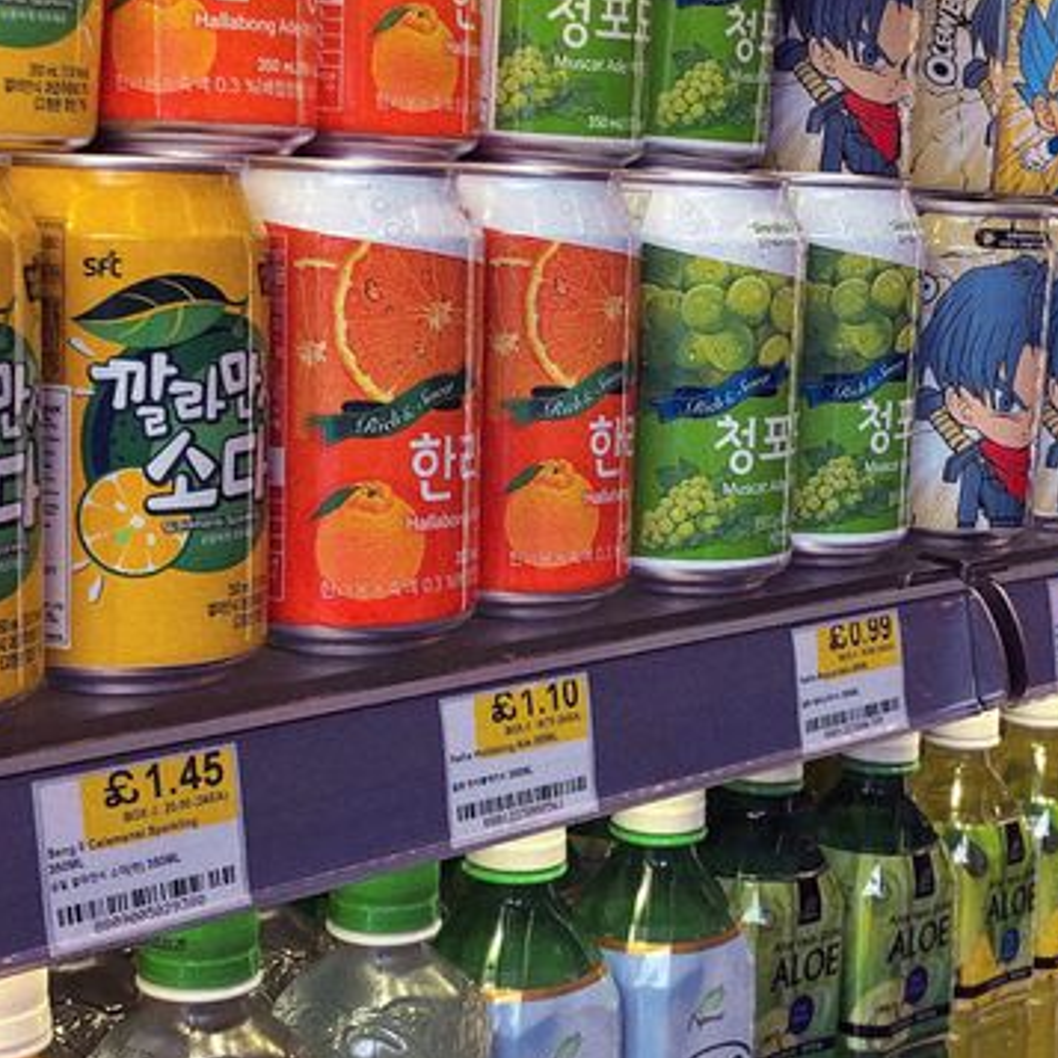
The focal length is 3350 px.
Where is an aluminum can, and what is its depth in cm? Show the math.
Location: (149, 419)
Edges: (143, 158), (155, 686)
Apparent span = sqrt((155 - 143)^2 + (686 - 158)^2) = 528 px
True span ≈ 13.0 cm
Distance from the camera = focal length * true span / apparent span = 3350 * 13.0 / 528 = 82.5 cm
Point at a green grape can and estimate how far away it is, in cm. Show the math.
Location: (715, 377)
Edges: (709, 585), (718, 173)
Apparent span = sqrt((718 - 709)^2 + (585 - 173)^2) = 412 px
True span ≈ 12.0 cm
Distance from the camera = focal length * true span / apparent span = 3350 * 12.0 / 412 = 97.6 cm
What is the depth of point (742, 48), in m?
0.988
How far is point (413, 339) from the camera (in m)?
0.879
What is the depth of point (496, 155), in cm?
94.5
